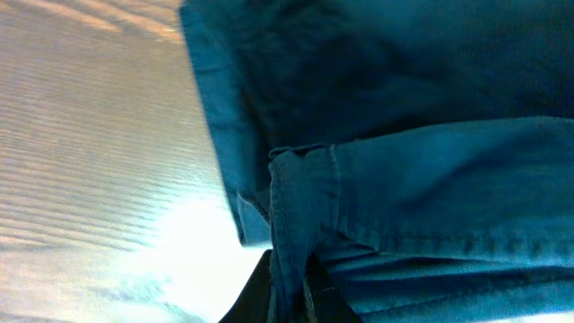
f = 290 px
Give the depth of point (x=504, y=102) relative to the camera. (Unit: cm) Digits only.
26.2
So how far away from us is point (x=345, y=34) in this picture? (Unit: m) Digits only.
0.247
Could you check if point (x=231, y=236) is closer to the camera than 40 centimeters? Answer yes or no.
yes
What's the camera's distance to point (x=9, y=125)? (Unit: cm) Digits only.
22.5
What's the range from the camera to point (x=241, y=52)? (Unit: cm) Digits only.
24.2
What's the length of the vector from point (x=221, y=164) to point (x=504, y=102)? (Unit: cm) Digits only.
26.1
